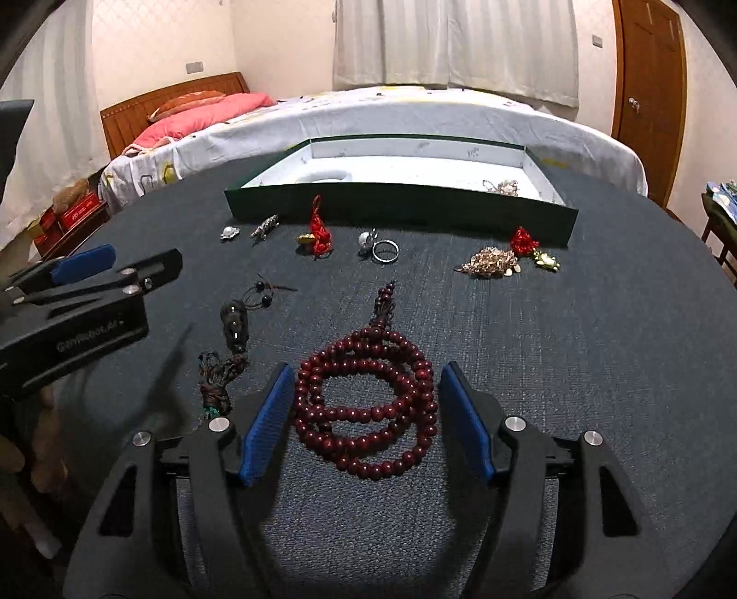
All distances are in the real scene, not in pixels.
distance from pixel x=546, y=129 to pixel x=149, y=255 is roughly 0.705 m
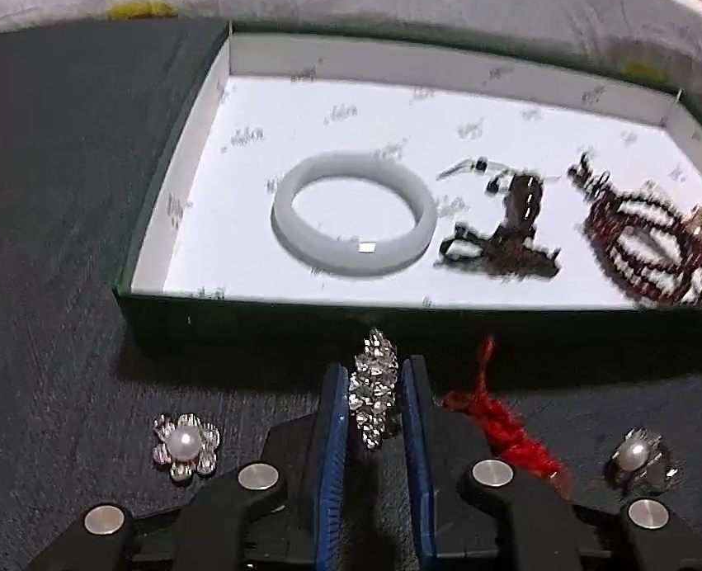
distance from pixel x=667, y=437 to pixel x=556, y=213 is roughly 0.122 m
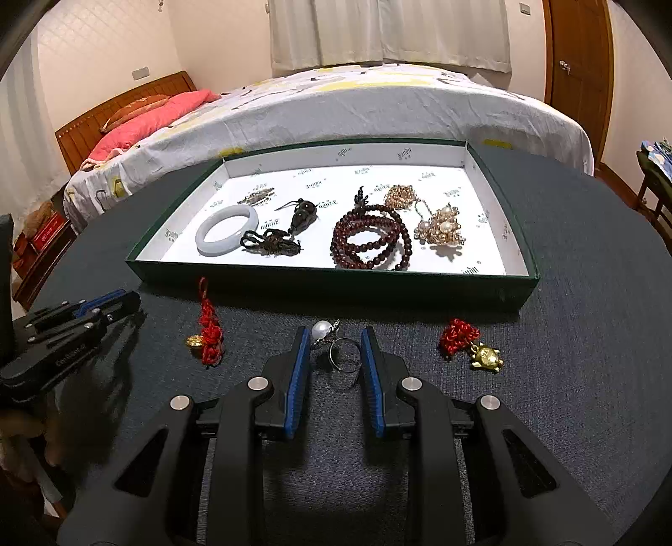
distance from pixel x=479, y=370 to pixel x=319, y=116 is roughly 0.495 m
